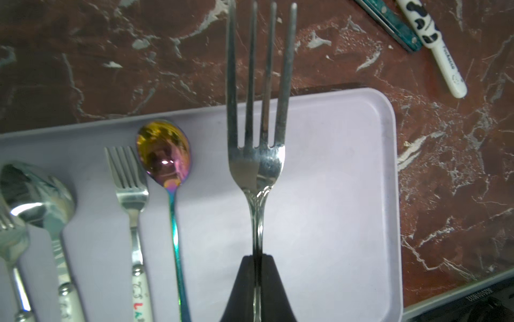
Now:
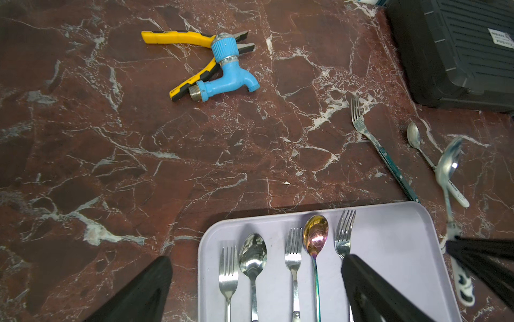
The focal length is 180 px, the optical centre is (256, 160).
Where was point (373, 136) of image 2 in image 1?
out of view
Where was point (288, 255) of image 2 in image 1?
[121, 188]
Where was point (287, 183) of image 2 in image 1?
[114, 65]
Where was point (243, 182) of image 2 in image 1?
[8, 66]
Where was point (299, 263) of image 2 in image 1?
[143, 200]
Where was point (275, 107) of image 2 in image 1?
out of view
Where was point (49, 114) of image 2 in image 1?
out of view
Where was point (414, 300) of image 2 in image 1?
[340, 232]
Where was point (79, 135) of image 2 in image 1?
out of view
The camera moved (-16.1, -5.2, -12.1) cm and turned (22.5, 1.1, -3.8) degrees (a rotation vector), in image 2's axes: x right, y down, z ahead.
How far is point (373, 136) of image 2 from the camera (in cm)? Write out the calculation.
In image 1: out of view, so can't triangulate
Estimated depth ≈ 34.4 cm
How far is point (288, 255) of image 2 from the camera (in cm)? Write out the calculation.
In image 1: (121, 188)
Lens distortion: small, but non-square pixels can throw off triangulation
Estimated depth ≈ 24.9 cm
